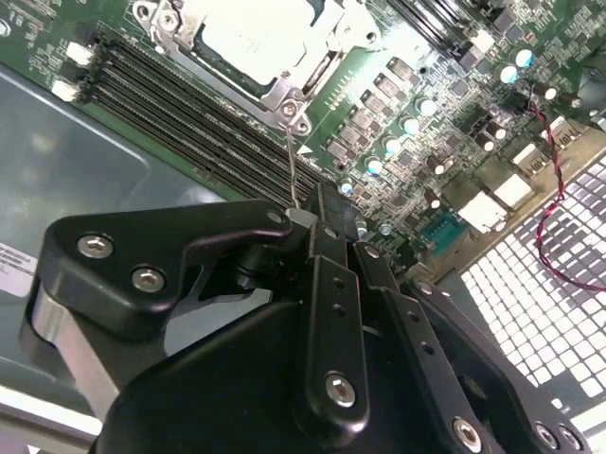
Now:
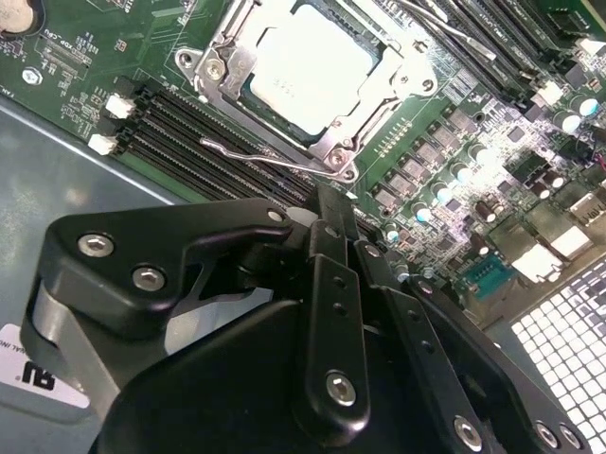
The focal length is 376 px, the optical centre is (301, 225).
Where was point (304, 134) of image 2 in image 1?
[257, 86]
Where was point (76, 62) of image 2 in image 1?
[41, 14]
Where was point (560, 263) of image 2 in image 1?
[505, 213]
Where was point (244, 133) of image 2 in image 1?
[201, 86]
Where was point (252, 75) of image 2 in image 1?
[203, 25]
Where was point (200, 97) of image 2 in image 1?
[157, 48]
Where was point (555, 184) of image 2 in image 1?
[498, 136]
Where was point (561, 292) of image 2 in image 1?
[505, 240]
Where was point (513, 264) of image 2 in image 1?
[459, 213]
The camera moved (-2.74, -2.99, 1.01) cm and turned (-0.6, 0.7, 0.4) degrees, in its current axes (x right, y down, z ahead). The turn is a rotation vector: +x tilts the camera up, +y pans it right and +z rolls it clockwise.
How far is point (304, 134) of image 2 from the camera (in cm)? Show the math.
Same point in image 1: (257, 86)
Lens distortion: small
Corrected for the turn = (257, 86) rotated by (0.6, -0.7, -0.4) degrees = (251, 82)
Parallax in x = 251 - 304 = -53 px
Pixels from centre = 251 - 301 = -50 px
Depth = (focal length * move right - pixels from centre * move ahead) / parallax = (376 * (-2.74) - (-50) * 1.01) / (-53) = (-1030.24 - (-50.5)) / (-53) = -979.74 / (-53) = 18.5 cm
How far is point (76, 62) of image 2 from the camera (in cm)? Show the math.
Same point in image 1: (41, 14)
Lens distortion: small
Corrected for the turn = (41, 14) rotated by (0.6, -0.7, -0.4) degrees = (31, 9)
Parallax in y = 9 - 62 = -53 px
Pixels from centre = 9 - 225 = -216 px
Depth = (focal length * move down - pixels from centre * move ahead) / parallax = (376 * (-2.99) - (-216) * 1.01) / (-53) = (-1124.24 - (-218.16)) / (-53) = -906.08 / (-53) = 17.1 cm
